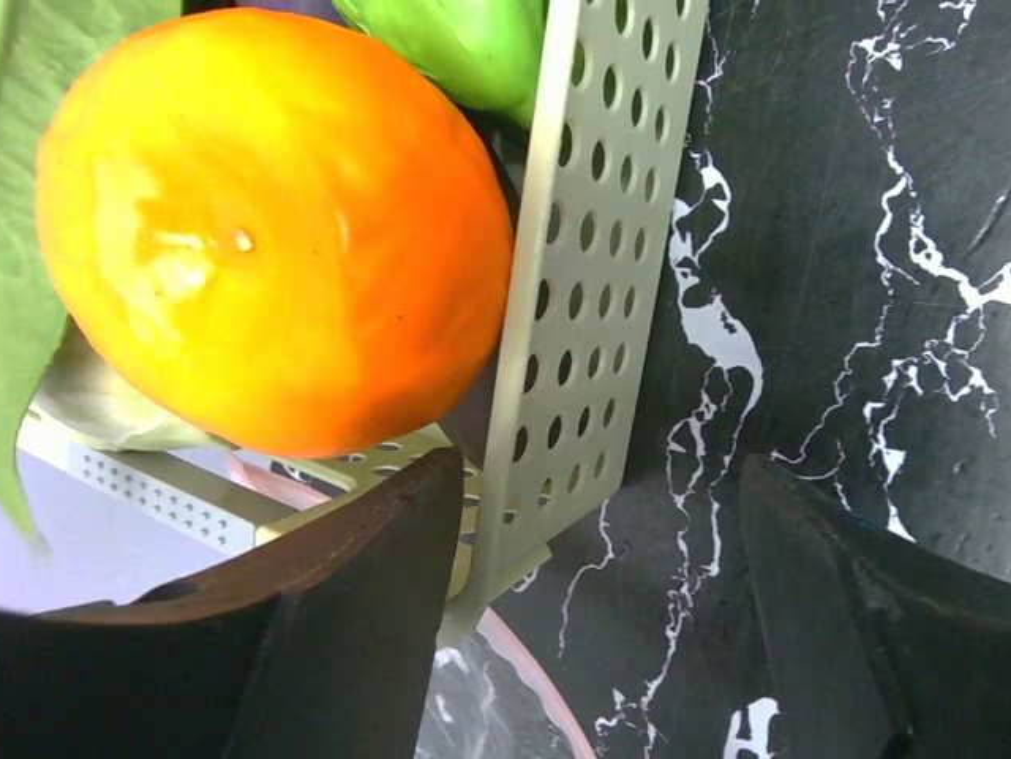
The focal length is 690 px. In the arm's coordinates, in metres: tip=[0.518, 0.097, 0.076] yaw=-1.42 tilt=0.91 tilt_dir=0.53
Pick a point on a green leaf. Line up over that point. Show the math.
Green leaf: at (0, 237)
Going straight down, the gripper lands at: (682, 437)
Error right in the image ≈ -0.108 m
Error up in the image ≈ 0.049 m
Image right, in the arm's axes = (cos(yaw), sin(yaw)) = (cos(-1.42), sin(-1.42)) = (0.150, -0.989)
Image up, in the arm's axes = (-sin(yaw), cos(yaw)) = (0.989, 0.150)
Move = error right × image right + error up × image up = -0.108 × (0.150, -0.989) + 0.049 × (0.989, 0.150) = (0.032, 0.114) m
Target = tip + move = (0.518, 0.097) + (0.032, 0.114) = (0.550, 0.211) m
Distance to move = √(0.032² + 0.114²) = 0.118 m
Lined up before moving (within 0.02 m)? 0.118 ≥ 0.02, so no
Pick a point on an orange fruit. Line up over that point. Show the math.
Orange fruit: at (267, 220)
Going straight down, the gripper lands at: (682, 437)
Error right in the image ≈ -0.026 m
Error up in the image ≈ 0.045 m
Image right, in the arm's axes = (cos(yaw), sin(yaw)) = (cos(-1.42), sin(-1.42)) = (0.150, -0.989)
Image up, in the arm's axes = (-sin(yaw), cos(yaw)) = (0.989, 0.150)
Move = error right × image right + error up × image up = -0.026 × (0.150, -0.989) + 0.045 × (0.989, 0.150) = (0.041, 0.032) m
Target = tip + move = (0.518, 0.097) + (0.041, 0.032) = (0.559, 0.129) m
Distance to move = √(0.041² + 0.032²) = 0.052 m
Lined up before moving (within 0.02 m)? 0.052 ≥ 0.02, so no
